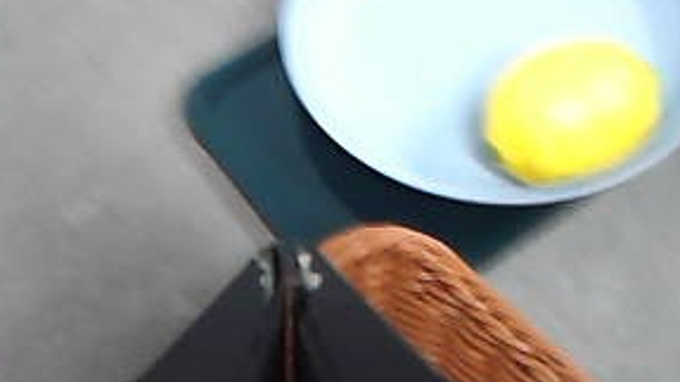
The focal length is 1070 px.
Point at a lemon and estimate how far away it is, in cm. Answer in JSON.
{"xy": [572, 107], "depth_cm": 44.7}
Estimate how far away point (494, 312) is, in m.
0.386
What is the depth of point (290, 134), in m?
0.524
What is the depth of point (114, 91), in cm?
55.5
